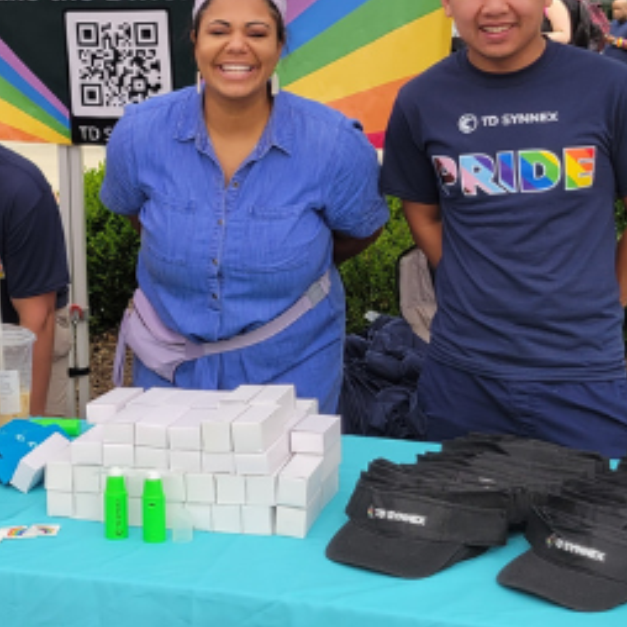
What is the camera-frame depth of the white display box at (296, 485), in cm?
189.8
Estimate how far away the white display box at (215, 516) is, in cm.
192.6
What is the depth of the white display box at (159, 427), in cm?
194.3
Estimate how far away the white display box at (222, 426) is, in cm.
190.0
